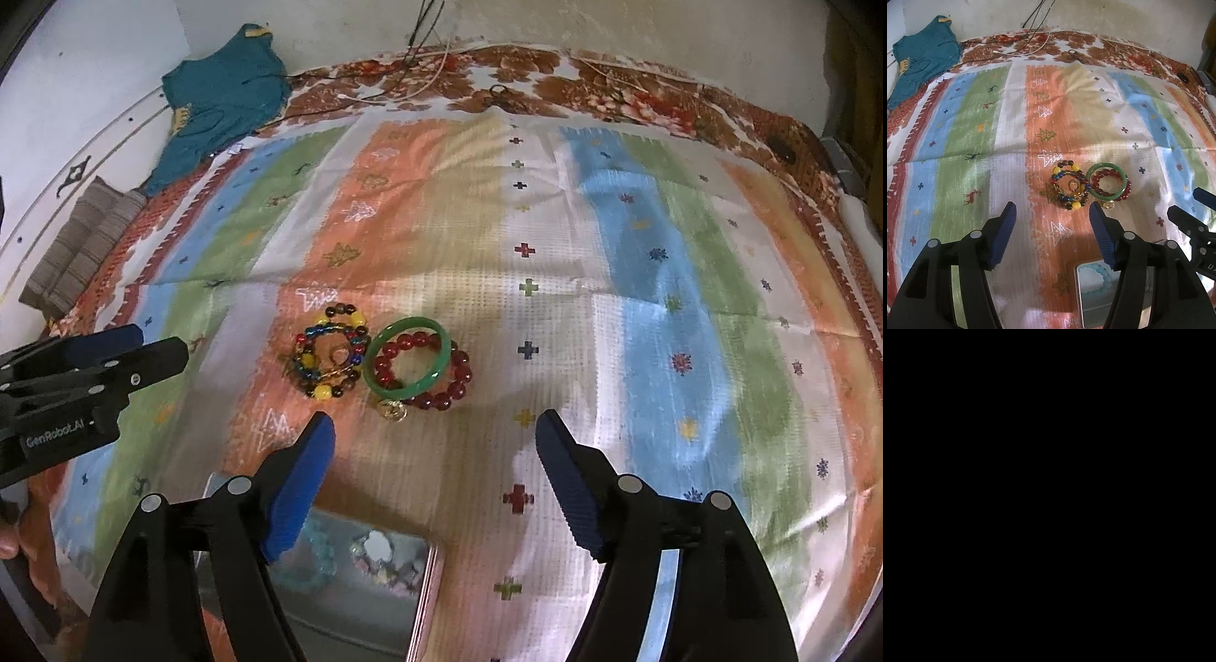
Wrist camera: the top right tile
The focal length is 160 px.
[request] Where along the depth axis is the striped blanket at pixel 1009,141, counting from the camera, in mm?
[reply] Maybe 299 mm.
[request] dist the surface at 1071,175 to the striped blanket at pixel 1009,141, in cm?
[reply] Roughly 13.7 cm.
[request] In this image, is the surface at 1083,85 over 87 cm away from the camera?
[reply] no
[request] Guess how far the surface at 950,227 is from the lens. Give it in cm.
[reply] It's about 20.1 cm away.
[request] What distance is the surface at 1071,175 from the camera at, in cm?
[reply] 27.3 cm or so.
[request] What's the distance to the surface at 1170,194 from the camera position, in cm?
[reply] Depth: 25.9 cm.
